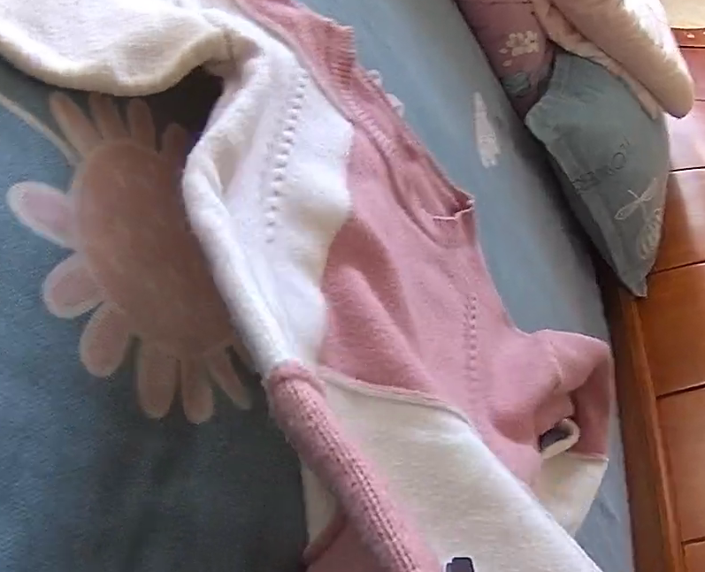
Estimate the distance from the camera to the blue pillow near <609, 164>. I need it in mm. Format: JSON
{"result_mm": 946}
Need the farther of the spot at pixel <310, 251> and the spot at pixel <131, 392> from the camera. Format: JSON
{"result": "spot at pixel <310, 251>"}
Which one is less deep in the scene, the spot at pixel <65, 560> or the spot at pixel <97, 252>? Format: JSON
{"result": "spot at pixel <65, 560>"}
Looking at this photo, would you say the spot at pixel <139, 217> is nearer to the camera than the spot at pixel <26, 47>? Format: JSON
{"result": false}
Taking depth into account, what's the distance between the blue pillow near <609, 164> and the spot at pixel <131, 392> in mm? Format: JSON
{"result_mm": 892}
